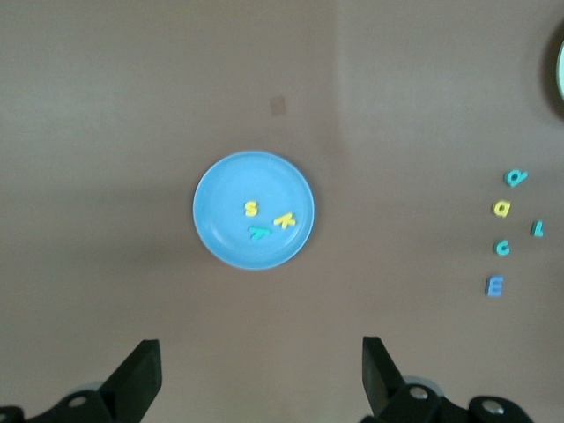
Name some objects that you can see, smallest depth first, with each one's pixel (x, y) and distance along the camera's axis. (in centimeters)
1. blue letter: [514, 177], 57.2 cm
2. yellow letter: [251, 209], 57.3 cm
3. blue plate: [253, 210], 57.3 cm
4. yellow letter: [284, 220], 57.8 cm
5. teal letter: [257, 233], 58.3 cm
6. yellow letter: [501, 208], 58.3 cm
7. teal letter: [501, 248], 59.9 cm
8. blue letter: [494, 284], 61.3 cm

